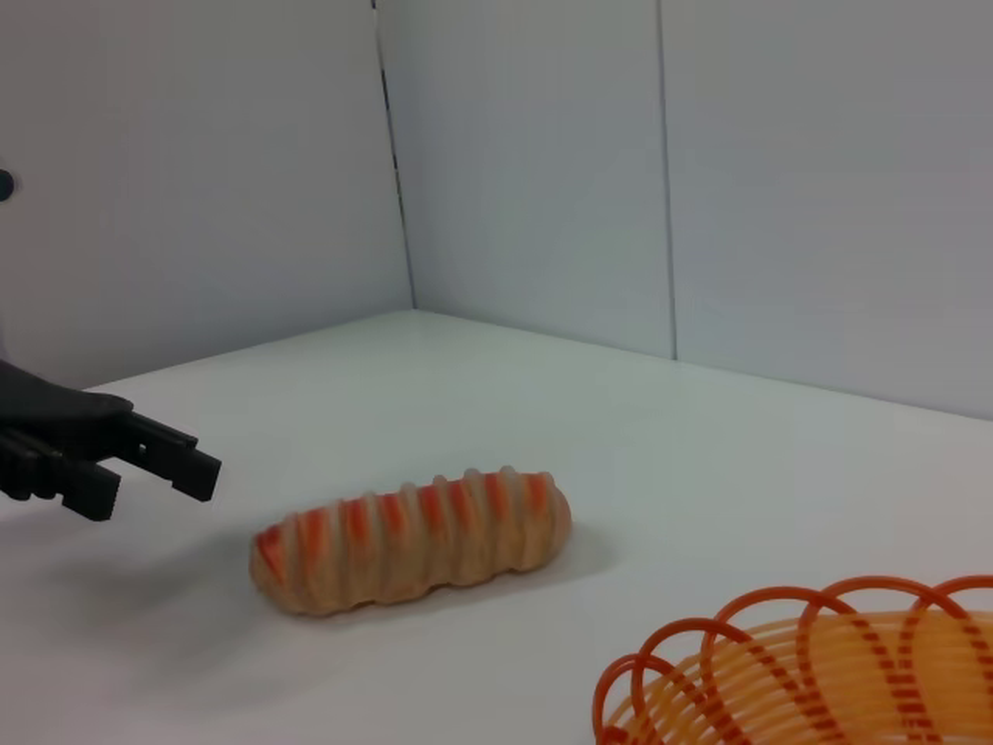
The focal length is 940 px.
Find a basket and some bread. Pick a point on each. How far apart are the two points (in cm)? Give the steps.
Basket: at (868, 666), depth ≈ 29.0 cm
Bread: at (413, 537), depth ≈ 41.6 cm
Difference in the image plane ≈ 15.2 cm
Depth difference = 41.6 - 29.0 = 12.6 cm
Total distance = √(difference in the image plane² + depth difference²) = √(15.2² + 12.6²) = 19.7 cm
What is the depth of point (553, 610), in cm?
39.8
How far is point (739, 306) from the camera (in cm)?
66.9
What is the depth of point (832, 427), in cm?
56.2
